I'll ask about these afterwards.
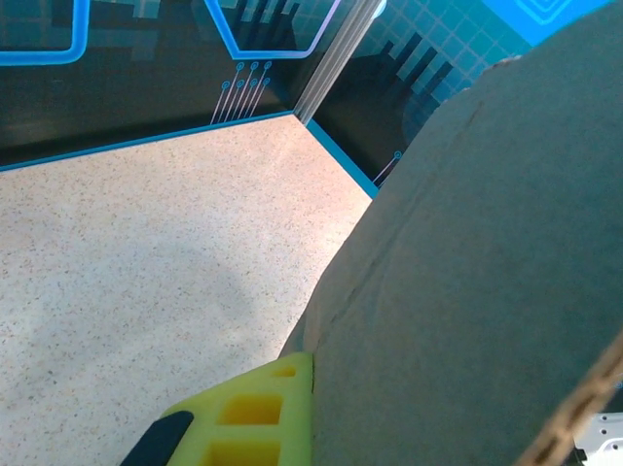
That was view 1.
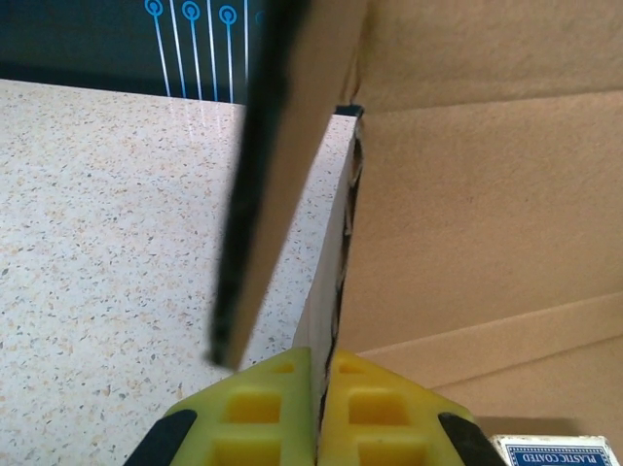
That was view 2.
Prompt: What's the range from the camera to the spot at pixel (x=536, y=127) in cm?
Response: 9.6

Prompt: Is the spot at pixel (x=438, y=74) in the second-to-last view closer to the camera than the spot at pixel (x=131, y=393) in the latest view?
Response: No.

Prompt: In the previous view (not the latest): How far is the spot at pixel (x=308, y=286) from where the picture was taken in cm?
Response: 62.8

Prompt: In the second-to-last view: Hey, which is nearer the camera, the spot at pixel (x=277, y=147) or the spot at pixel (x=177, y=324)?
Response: spot at pixel (x=177, y=324)

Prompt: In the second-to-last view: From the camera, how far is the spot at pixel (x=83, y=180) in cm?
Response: 53.9

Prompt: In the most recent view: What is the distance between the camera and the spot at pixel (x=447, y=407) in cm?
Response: 6.4

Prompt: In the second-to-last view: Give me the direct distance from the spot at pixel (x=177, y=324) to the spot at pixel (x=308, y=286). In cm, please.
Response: 22.1

